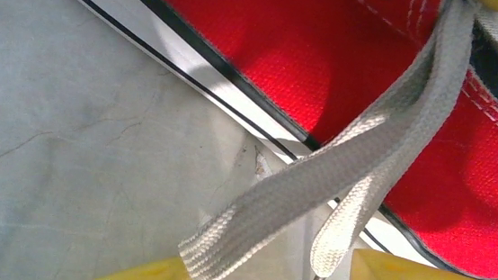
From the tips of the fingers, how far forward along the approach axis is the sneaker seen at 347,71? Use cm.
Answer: About 0.5 centimetres, forward only.
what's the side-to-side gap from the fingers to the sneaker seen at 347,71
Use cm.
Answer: Best guess: 1.6 centimetres to the right.
